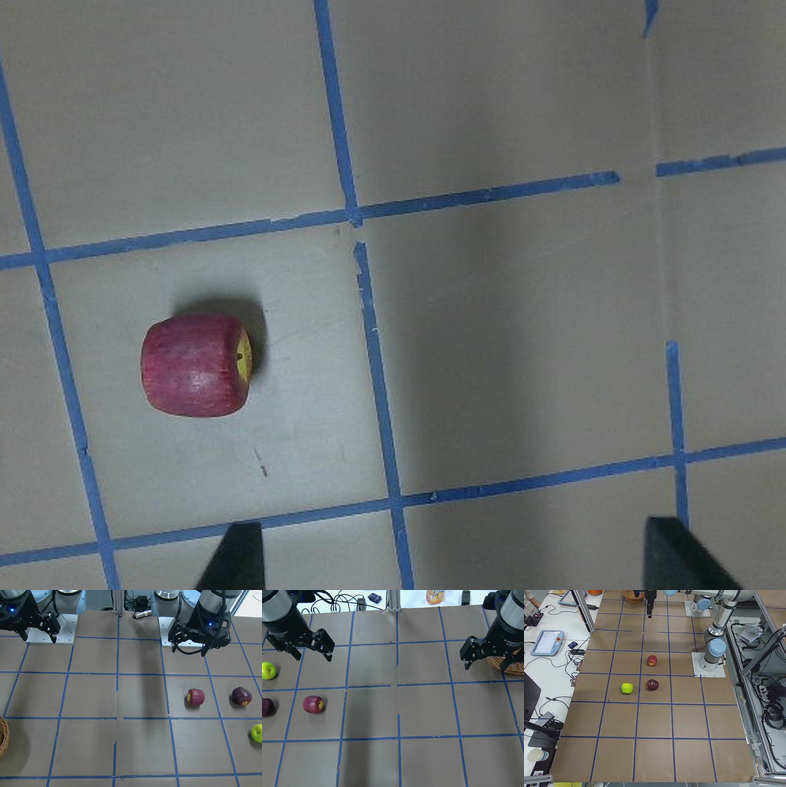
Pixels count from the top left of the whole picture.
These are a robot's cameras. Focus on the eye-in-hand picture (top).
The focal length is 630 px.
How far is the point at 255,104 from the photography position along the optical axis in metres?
0.47

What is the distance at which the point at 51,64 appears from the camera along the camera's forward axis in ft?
1.50

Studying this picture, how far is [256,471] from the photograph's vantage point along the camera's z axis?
0.51 metres

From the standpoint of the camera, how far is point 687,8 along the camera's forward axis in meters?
0.47

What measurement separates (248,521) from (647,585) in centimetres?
42.9

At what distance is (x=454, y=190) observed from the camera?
0.48 meters

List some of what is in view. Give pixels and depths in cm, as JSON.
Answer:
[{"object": "red apple", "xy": [195, 366], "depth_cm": 42.3}]

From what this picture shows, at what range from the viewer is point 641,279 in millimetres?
495

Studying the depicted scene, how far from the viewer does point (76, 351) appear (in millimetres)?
488

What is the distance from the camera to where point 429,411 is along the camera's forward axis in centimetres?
50.5

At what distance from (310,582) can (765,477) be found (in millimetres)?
396

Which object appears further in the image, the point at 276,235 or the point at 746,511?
the point at 746,511

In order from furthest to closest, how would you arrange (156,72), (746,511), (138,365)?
(746,511)
(138,365)
(156,72)

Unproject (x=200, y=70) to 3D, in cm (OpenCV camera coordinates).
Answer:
(-14.1, -16.4, 46.2)

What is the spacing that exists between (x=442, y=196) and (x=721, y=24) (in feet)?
0.80

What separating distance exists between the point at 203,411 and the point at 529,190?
29.2 cm

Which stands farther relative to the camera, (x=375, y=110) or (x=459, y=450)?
(x=459, y=450)

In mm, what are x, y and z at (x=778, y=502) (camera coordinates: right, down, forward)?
(332, 179, 528)
